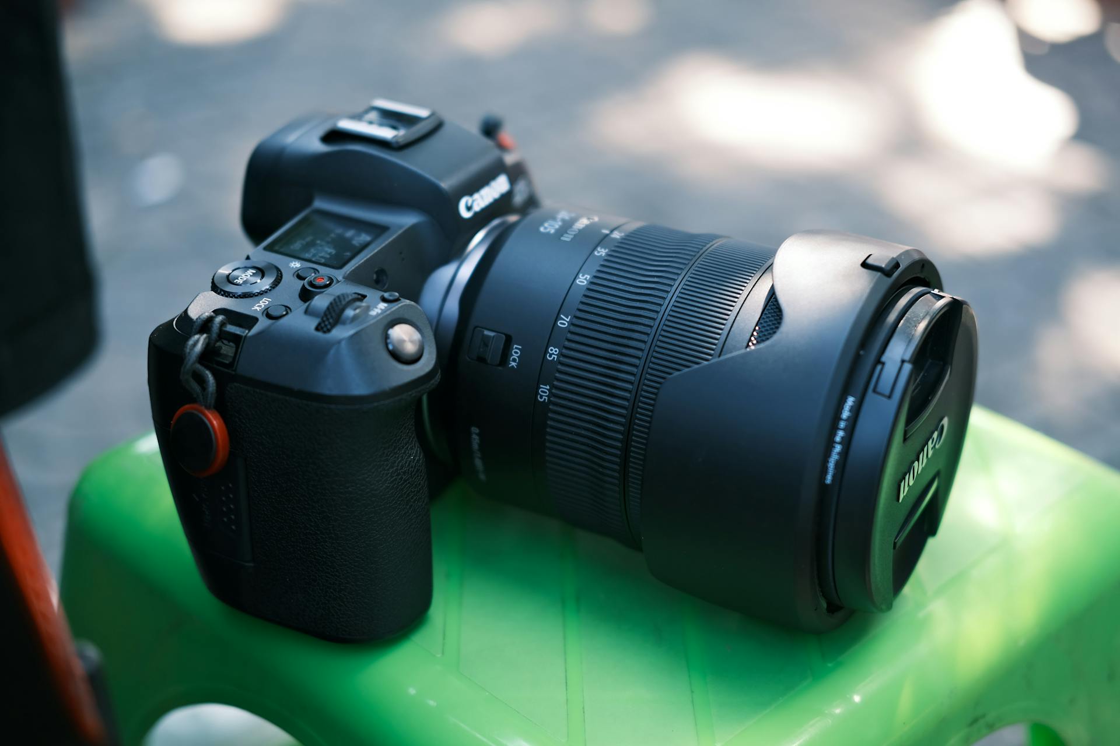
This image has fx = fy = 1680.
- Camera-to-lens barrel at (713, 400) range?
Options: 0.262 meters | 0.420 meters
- 0.420 meters
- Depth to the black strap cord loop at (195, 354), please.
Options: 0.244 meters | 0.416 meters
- 0.416 meters
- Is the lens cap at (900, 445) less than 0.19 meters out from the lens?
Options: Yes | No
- No
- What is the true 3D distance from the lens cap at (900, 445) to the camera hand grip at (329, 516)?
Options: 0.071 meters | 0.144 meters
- 0.144 meters
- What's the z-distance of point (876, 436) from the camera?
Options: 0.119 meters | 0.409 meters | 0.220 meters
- 0.409 meters
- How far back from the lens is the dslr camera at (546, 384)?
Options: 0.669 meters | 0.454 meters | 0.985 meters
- 0.454 meters
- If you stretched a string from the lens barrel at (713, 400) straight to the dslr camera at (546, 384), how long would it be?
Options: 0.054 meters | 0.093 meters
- 0.054 meters
